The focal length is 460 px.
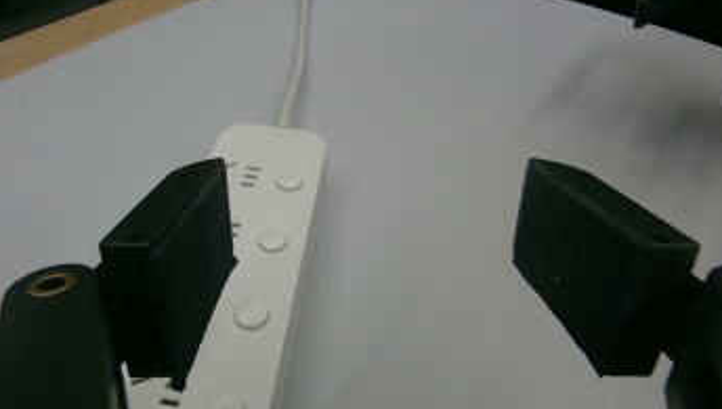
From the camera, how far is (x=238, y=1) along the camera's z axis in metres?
0.480

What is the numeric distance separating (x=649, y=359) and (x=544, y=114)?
1.079ft

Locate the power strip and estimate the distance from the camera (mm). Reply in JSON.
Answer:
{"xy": [259, 305], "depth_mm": 205}

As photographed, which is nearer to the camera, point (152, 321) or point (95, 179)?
point (152, 321)

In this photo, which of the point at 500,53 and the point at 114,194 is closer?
the point at 114,194

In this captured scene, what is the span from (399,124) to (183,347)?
0.296m

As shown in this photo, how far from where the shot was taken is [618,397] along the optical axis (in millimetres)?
223

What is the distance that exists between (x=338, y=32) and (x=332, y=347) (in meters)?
0.325

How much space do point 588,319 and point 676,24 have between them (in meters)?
0.560

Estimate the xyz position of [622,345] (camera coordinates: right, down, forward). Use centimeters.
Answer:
(4.6, 2.5, 8.1)

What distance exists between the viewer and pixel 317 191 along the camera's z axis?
10.35 inches

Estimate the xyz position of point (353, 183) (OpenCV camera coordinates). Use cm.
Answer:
(-0.5, -1.4, 30.9)

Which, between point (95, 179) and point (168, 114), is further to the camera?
point (168, 114)

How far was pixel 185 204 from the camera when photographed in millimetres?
84

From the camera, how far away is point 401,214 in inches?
11.53

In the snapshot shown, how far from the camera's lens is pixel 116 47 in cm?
40.4

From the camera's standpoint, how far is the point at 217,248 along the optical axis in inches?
3.80

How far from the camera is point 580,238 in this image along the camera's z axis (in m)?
0.088
